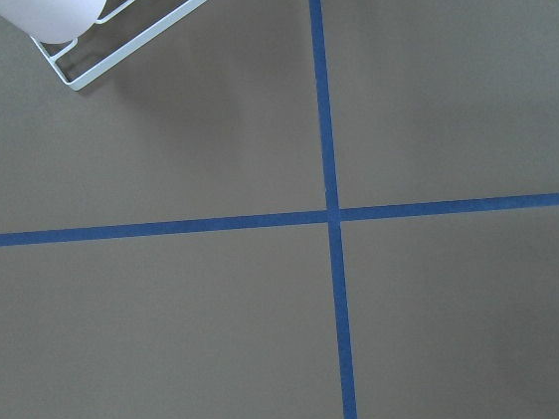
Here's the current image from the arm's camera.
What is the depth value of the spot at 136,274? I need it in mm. Roughly 370 mm.
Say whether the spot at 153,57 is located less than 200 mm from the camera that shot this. No.
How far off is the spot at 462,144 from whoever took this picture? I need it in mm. Roughly 373 mm.
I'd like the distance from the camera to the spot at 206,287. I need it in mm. Roughly 368 mm.
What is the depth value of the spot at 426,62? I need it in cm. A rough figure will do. Roughly 38 cm.
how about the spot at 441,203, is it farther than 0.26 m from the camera Yes.
